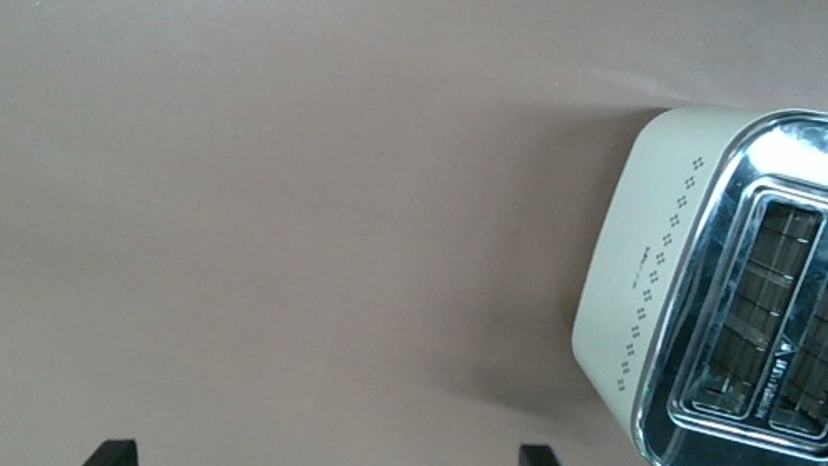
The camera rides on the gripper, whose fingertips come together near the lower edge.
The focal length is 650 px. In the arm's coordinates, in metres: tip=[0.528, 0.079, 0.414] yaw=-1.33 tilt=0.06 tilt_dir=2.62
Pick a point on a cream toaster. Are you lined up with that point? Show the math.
Cream toaster: at (748, 304)
Spot straight below the gripper: (380, 214)
Error right in the picture ≈ 0.250 m
Error up in the picture ≈ -0.040 m
Picture right, in the arm's axes = (cos(yaw), sin(yaw)) = (cos(-1.33), sin(-1.33)) = (0.238, -0.971)
Picture up, in the arm's axes = (-sin(yaw), cos(yaw)) = (0.971, 0.238)
Move = error right × picture right + error up × picture up = 0.250 × (0.238, -0.971) + (-0.040) × (0.971, 0.238) = (0.021, -0.252) m
Target = tip + move = (0.528, 0.079) + (0.021, -0.252) = (0.549, -0.173) m
Distance to move = √(0.021² + (-0.252)²) = 0.253 m
Lined up (within 0.02 m)? 0.253 ≥ 0.02, so no
